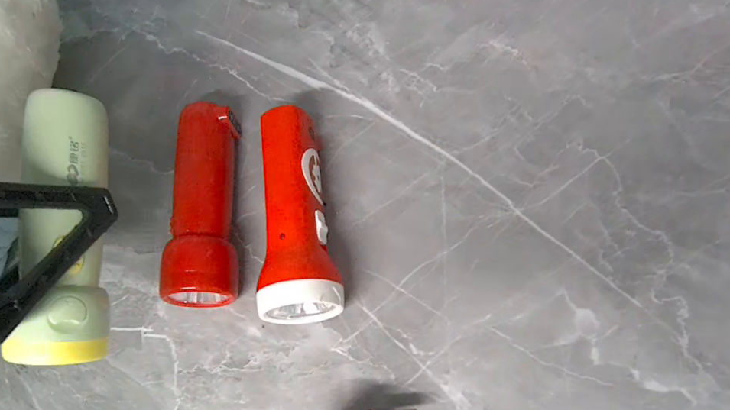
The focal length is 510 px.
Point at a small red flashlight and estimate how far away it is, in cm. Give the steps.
Location: (298, 293)
Endpoints: (300, 108), (300, 323)
Apparent size = 323 - 108 = 215 px
Actual size ≈ 11.8 cm
Distance from the camera = focal length × actual size / apparent size = 510 × 11.8 / 215 = 28.0 cm
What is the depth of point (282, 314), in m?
0.289
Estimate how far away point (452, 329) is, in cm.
27.6
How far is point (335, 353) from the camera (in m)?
0.299
